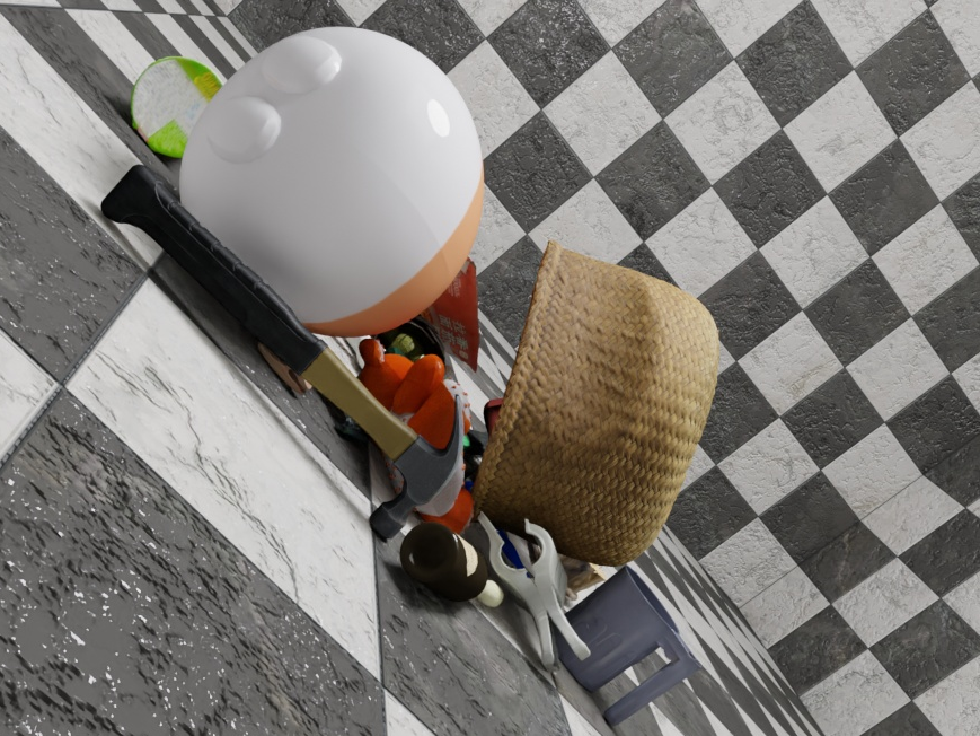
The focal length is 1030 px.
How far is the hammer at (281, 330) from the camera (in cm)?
78.2
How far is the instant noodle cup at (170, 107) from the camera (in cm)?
108.4
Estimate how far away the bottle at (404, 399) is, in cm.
107.1
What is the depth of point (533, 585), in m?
0.896
